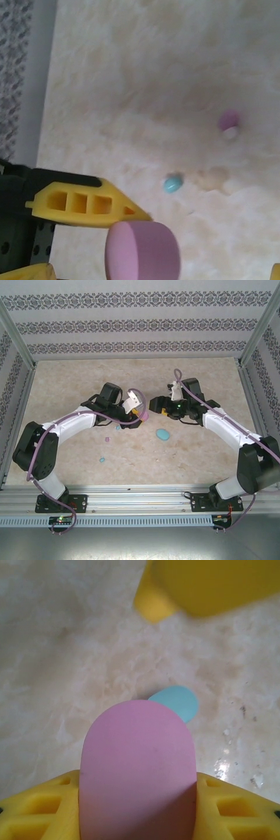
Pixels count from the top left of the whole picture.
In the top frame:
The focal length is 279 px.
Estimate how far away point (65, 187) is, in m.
0.15
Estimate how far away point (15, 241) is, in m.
0.16
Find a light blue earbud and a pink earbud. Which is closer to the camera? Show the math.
Light blue earbud: pixel (173, 184), depth ~ 30.5 cm
Pink earbud: pixel (230, 122), depth ~ 25.8 cm
Comparison: 25.8 < 30.5
Closer: pink earbud
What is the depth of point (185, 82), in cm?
31.4
